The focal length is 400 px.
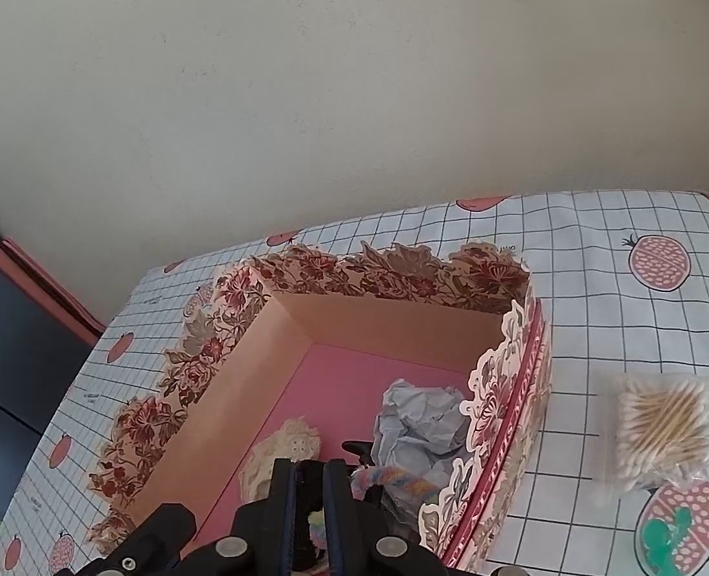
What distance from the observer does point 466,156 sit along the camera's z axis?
0.466 m

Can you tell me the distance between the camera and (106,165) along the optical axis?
67.8cm

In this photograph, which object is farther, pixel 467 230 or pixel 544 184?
pixel 544 184

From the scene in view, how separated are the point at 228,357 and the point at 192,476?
104mm

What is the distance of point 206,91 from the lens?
503 mm

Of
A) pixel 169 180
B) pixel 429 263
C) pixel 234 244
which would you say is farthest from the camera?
pixel 234 244

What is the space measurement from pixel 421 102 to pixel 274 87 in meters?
0.190

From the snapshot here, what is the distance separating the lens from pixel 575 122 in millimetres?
374

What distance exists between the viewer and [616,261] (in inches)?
11.57

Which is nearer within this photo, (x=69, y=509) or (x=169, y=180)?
(x=69, y=509)

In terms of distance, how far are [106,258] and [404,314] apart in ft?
3.419

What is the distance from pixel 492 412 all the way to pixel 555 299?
0.191 m

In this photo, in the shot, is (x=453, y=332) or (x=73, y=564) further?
(x=73, y=564)

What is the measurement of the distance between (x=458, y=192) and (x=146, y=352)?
0.512 meters

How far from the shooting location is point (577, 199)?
364 mm

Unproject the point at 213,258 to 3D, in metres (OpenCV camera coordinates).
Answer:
(-0.240, -0.057, 0.652)

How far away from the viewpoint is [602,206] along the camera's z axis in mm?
342

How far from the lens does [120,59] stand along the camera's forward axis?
1.557ft

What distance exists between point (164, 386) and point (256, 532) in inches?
8.65

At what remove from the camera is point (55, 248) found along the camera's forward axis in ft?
3.447

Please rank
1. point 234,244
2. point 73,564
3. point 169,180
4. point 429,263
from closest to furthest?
point 429,263 → point 73,564 → point 169,180 → point 234,244

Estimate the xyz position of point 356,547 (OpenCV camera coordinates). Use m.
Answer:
(0.002, 0.053, 0.070)

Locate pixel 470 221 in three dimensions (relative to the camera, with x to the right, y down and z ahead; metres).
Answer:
(0.124, -0.074, 0.411)
